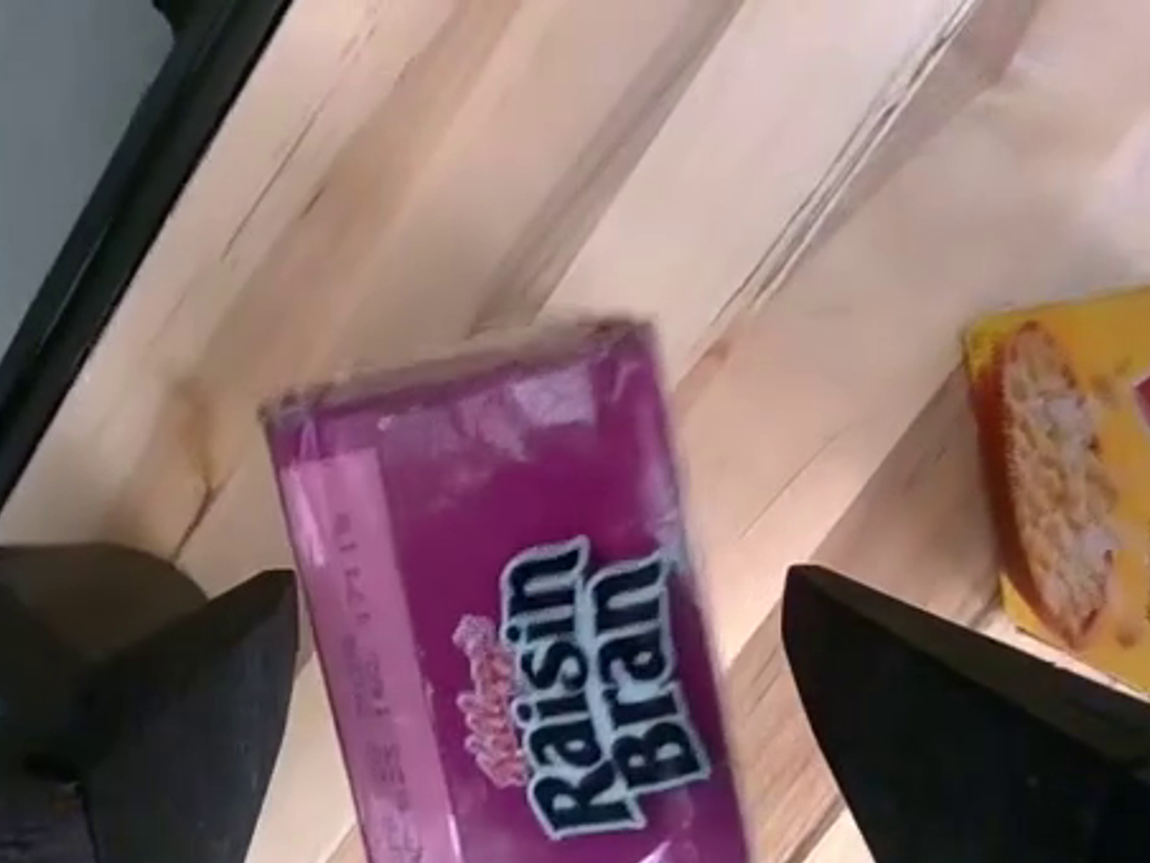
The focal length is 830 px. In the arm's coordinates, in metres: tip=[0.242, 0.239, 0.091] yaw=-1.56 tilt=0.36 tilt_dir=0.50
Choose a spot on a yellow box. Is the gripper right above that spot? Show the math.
Yellow box: at (1120, 380)
Where the gripper would land: (551, 598)
Error right in the picture ≈ 0.095 m
Error up in the picture ≈ 0.031 m
Picture right, in the arm's axes = (cos(yaw), sin(yaw)) = (cos(-1.56), sin(-1.56)) = (0.011, -1.000)
Picture up, in the arm's axes = (-sin(yaw), cos(yaw)) = (1.000, 0.011)
Move = error right × picture right + error up × picture up = 0.095 × (0.011, -1.000) + 0.031 × (1.000, 0.011) = (0.032, -0.095) m
Goal = tip + move = (0.242, 0.239) + (0.032, -0.095) = (0.274, 0.144) m
Distance to move = √(0.032² + (-0.095)²) = 0.100 m
Lined up (within 0.02 m)? 0.100 ≥ 0.02, so no
